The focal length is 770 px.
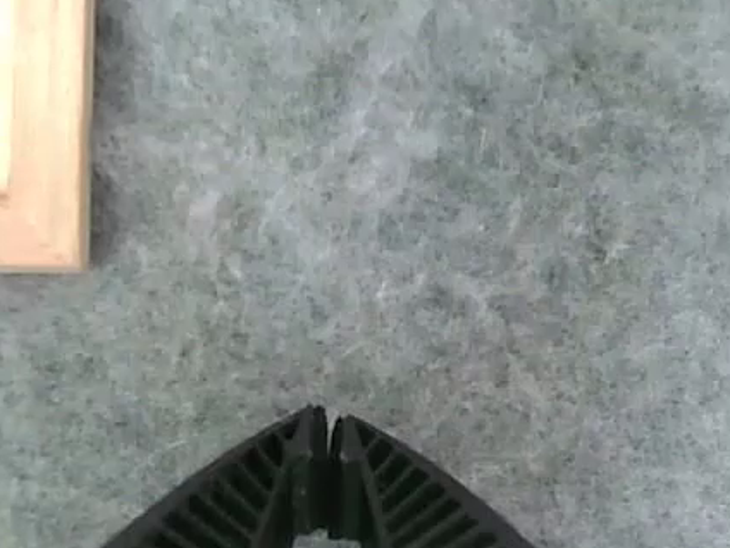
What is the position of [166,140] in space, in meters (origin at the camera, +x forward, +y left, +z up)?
(0.131, 0.033, 0.022)

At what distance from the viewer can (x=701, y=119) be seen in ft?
0.498

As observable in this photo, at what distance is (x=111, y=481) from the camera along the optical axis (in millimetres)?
125

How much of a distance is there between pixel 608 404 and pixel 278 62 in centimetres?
8.6

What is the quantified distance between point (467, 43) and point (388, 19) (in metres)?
0.015

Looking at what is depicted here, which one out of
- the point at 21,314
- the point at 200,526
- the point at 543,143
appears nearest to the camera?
the point at 200,526

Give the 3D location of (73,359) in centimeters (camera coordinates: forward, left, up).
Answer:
(12.5, 4.7, -1.4)

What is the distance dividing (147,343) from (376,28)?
0.068 meters

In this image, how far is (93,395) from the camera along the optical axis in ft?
0.411

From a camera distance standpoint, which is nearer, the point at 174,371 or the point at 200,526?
the point at 200,526

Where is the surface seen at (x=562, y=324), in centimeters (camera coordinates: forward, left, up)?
(14.2, -3.6, -0.9)

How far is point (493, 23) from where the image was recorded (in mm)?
145

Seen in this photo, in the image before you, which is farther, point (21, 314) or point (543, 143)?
point (543, 143)

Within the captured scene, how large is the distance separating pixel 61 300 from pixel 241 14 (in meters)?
0.057

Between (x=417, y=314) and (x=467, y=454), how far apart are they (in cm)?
2.6

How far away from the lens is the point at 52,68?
124mm

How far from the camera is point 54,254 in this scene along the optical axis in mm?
119

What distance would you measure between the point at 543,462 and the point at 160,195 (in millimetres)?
82

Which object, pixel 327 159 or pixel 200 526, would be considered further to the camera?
pixel 327 159

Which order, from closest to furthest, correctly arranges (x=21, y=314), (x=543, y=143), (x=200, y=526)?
(x=200, y=526) < (x=21, y=314) < (x=543, y=143)

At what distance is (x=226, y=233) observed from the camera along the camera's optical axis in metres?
0.132

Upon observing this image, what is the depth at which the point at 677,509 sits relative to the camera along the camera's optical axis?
144 mm

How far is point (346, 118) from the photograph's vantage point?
13.8cm
